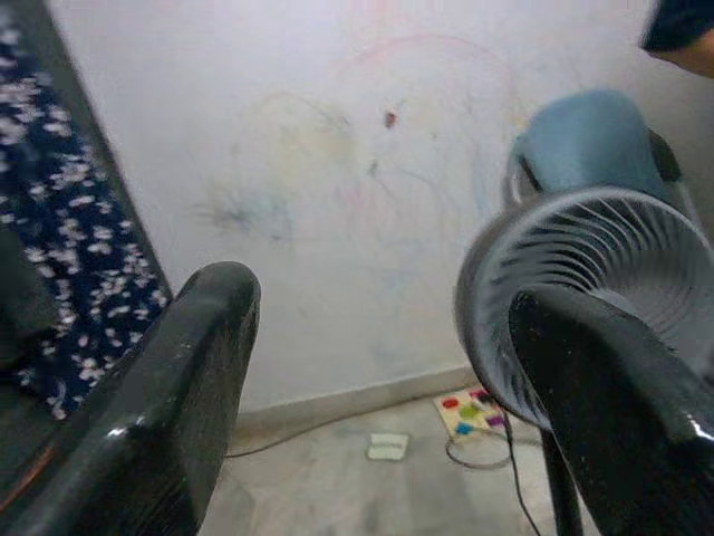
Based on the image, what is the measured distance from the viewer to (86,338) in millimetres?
884

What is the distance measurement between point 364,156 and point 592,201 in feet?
2.757

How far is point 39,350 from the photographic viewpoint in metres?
0.798

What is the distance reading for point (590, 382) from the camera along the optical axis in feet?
0.242

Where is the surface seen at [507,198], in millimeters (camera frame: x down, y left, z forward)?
(-195, -404, 1242)

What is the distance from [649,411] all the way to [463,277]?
0.431 meters

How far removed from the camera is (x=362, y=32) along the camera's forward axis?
1.128 metres

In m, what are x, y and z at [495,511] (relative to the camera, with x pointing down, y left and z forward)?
(0.538, -0.302, 1.004)

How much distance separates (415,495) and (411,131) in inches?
36.20

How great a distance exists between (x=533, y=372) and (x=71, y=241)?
1.036 meters

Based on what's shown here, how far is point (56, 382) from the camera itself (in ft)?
2.662

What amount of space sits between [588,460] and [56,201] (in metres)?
1.068

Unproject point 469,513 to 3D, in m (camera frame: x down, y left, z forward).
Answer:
(0.549, -0.247, 1.021)

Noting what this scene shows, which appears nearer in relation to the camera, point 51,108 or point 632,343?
point 632,343

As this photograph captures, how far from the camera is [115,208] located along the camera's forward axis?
101.2 centimetres

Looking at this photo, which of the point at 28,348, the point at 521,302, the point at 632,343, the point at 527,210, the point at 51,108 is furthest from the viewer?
the point at 51,108

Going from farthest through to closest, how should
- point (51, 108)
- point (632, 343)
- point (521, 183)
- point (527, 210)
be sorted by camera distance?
1. point (521, 183)
2. point (51, 108)
3. point (527, 210)
4. point (632, 343)

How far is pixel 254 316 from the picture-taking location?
99 millimetres

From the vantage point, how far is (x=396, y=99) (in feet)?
3.857

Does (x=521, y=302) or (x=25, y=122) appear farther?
(x=25, y=122)

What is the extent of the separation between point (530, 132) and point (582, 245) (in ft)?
2.604

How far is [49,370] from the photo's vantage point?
2.648 feet

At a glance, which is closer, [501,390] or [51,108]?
[501,390]
